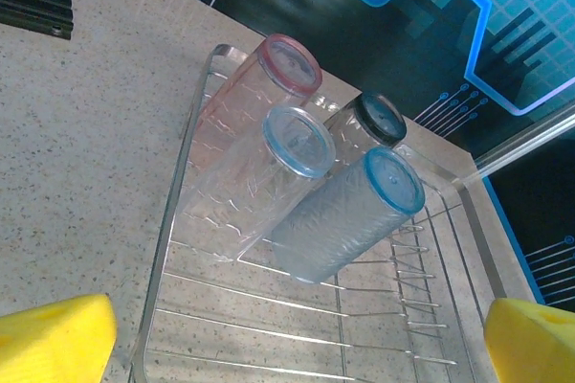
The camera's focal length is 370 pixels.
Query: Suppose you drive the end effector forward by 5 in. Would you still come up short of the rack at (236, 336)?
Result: Yes
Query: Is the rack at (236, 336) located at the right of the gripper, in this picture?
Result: No
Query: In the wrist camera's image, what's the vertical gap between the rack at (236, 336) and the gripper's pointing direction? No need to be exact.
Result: 8 in down
